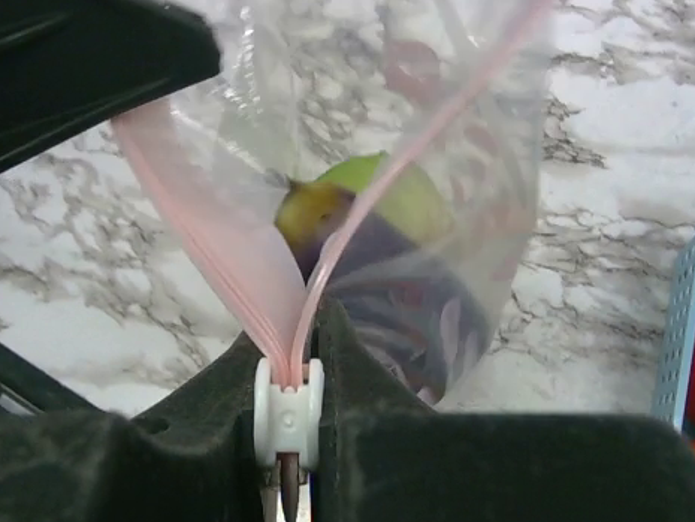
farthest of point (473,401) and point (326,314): point (473,401)
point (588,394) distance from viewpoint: 446mm
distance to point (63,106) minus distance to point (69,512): 101mm
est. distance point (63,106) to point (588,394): 421mm
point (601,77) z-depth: 516mm
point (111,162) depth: 586mm
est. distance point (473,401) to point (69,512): 452mm
